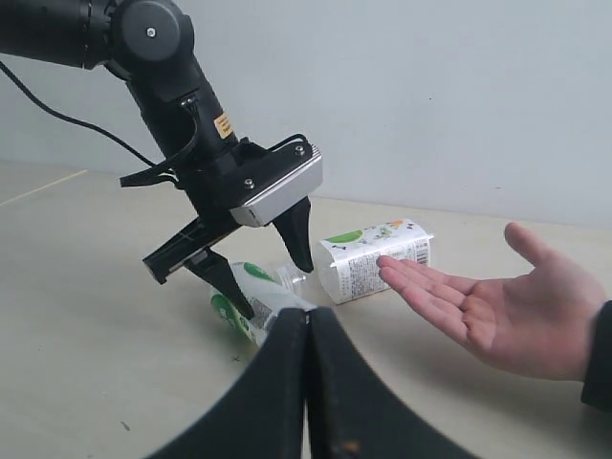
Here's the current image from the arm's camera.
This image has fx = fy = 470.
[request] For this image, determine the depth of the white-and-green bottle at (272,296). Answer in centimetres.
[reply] 43 centimetres.
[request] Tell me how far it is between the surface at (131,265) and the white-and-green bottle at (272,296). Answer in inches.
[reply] 12 inches.
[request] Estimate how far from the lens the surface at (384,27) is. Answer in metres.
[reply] 0.64 metres.
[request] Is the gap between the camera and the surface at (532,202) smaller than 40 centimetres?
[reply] No.
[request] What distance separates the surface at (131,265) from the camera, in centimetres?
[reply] 65 centimetres.
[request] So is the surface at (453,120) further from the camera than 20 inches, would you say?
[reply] Yes.
